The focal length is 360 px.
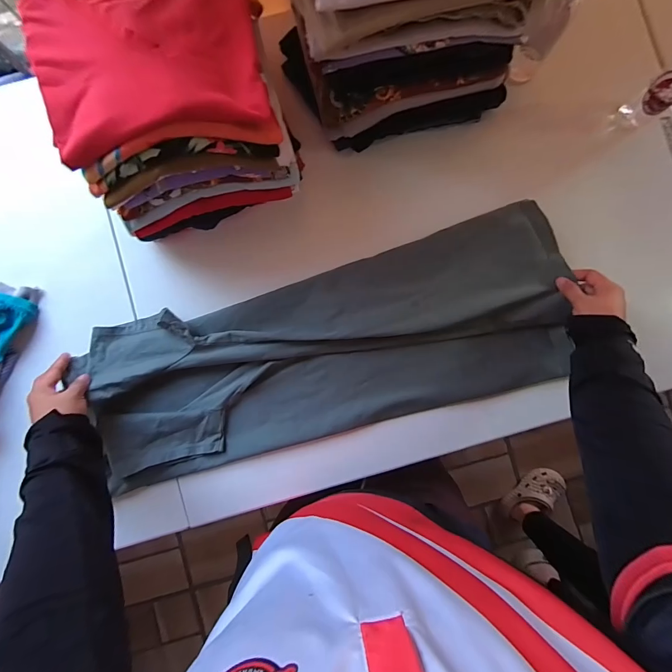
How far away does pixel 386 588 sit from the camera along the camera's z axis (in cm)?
25.1

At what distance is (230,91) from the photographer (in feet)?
1.194

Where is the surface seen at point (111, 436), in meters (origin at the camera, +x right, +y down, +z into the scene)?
(-0.332, 0.148, 0.530)

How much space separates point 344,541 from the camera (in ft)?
1.059

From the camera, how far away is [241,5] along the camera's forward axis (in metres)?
0.376

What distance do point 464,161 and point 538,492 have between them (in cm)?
109.8

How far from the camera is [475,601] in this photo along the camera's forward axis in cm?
23.8

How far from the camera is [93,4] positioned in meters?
0.363

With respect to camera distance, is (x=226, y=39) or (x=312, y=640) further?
(x=226, y=39)

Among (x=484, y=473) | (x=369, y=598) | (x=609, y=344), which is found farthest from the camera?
(x=484, y=473)

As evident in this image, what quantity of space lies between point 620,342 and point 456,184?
344mm

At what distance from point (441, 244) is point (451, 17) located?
263mm

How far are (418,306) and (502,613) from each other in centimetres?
37.6

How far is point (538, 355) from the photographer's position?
548 millimetres

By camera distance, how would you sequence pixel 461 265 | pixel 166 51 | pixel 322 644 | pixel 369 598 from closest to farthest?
pixel 322 644
pixel 369 598
pixel 166 51
pixel 461 265

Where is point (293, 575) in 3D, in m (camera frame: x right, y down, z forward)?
(-0.036, 0.201, 0.300)

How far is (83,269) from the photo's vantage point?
624 mm

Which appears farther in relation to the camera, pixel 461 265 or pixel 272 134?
pixel 461 265

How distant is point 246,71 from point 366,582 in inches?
18.84

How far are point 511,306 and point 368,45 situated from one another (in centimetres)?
38.5

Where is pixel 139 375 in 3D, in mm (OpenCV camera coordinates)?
(-283, 58, 518)

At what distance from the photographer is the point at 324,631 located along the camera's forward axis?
8.86 inches

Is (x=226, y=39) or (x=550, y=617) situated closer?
(x=550, y=617)
